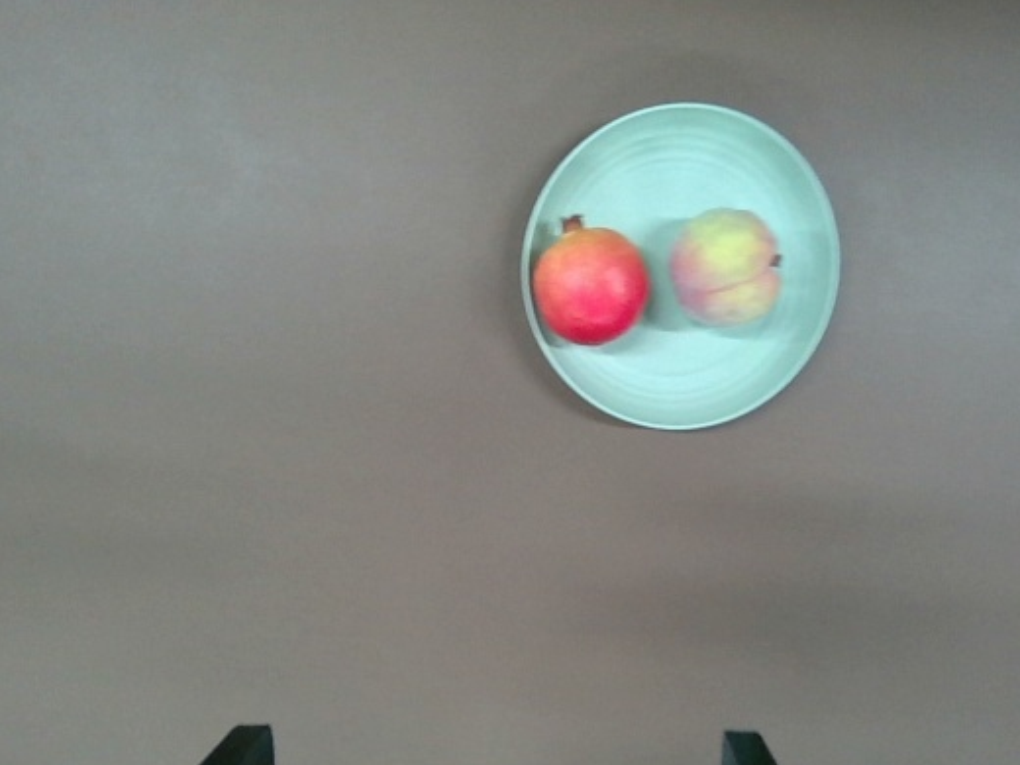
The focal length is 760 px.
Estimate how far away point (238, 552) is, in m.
0.59
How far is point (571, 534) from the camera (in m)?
0.60
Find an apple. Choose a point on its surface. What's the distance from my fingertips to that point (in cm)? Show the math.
Where the fingertips would meet: at (504, 748), depth ≈ 16.4 cm
Apple: at (589, 287), depth ≈ 49.9 cm
Forward = object depth - fingertip depth = 49.9 - 16.4 = 33.5 cm
Right of the fingertips ≈ 3.4 cm
Down from the fingertips ≈ -18.1 cm
Total distance = sqrt(forward^2 + right^2 + down^2) = sqrt(33.5^2 + 3.4^2 + (-18.1)^2) = 38.2 cm
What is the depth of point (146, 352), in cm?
55.8
